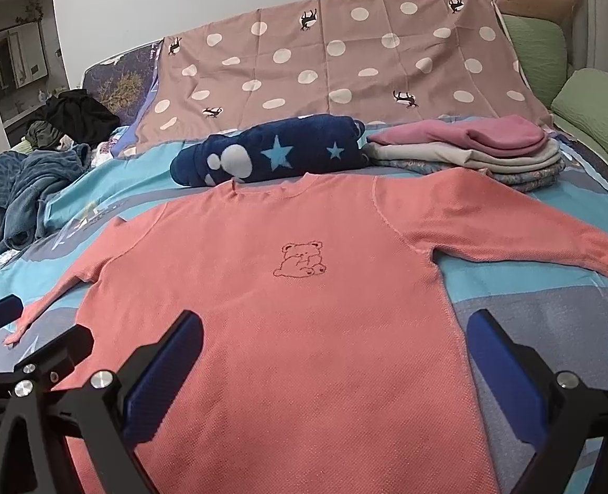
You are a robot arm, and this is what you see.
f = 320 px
The distance from the camera to the point at (205,50) is 108.5 cm.
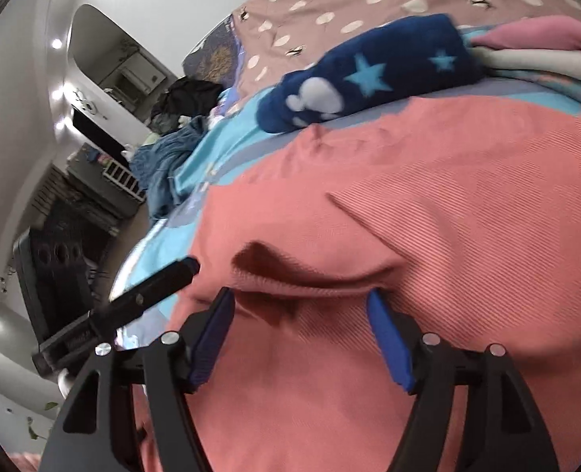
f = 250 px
The distance from the camera to the point at (466,270) is 10.1 cm.
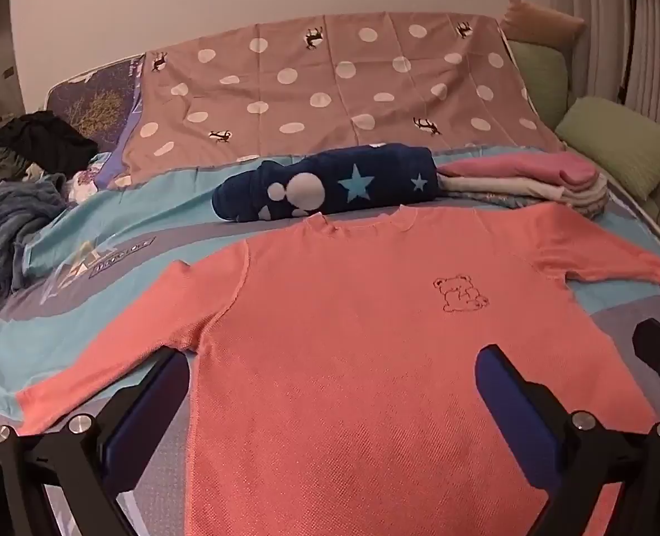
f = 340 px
The distance from the camera to the point at (512,273) is 33.7 cm.
